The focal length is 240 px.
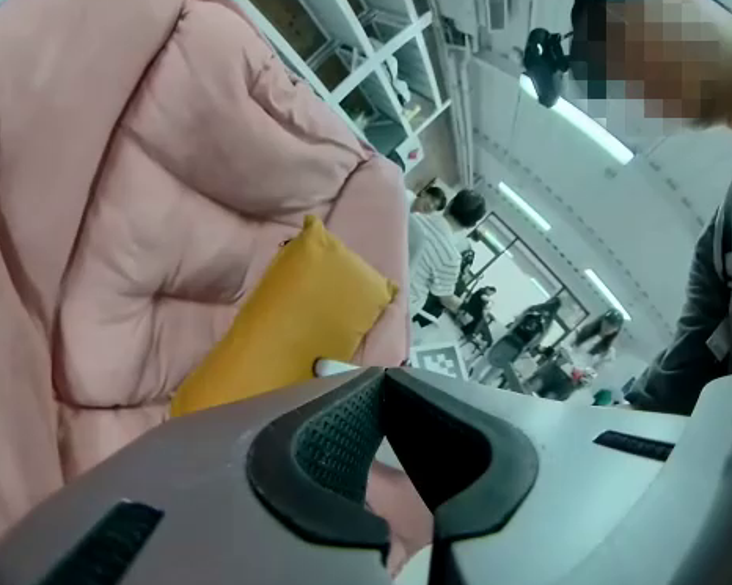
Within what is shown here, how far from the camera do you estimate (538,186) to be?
311.8cm

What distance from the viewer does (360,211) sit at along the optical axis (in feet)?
1.441

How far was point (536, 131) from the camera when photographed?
7.253ft

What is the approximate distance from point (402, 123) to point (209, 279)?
2237mm

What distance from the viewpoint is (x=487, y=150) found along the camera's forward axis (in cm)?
339.8

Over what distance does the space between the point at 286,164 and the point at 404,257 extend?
284 mm

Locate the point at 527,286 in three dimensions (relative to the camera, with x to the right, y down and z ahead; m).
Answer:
(3.778, -0.029, 4.957)

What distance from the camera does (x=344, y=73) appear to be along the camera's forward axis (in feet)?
5.182

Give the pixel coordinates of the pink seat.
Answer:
(91, 197)

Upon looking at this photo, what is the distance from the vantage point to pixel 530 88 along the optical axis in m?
1.363

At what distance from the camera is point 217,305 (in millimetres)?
332

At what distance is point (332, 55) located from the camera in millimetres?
1382

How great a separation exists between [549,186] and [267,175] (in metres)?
4.350

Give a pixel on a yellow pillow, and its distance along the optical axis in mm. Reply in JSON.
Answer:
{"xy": [283, 331], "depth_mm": 281}

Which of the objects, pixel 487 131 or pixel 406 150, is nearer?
pixel 406 150

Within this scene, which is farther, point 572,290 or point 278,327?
point 572,290

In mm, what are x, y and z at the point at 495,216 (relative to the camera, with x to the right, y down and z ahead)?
(3204, -1813, 5177)

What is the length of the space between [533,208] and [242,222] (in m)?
4.594

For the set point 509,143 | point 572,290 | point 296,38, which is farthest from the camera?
point 572,290
